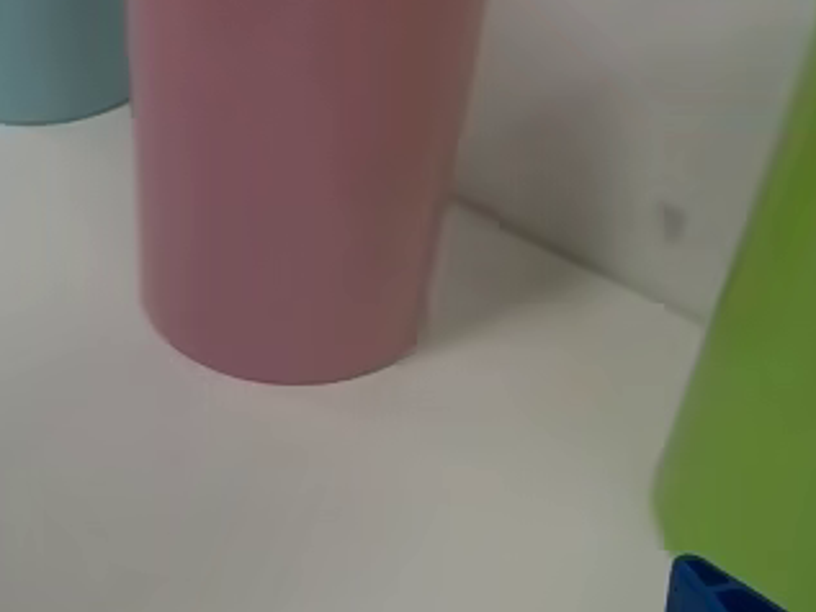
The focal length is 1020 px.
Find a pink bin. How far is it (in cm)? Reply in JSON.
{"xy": [317, 99], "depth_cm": 38.6}
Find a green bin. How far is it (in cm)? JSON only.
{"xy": [809, 330], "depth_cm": 31.2}
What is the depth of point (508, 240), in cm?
59.2
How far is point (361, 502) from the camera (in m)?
0.420
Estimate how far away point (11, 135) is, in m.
0.659
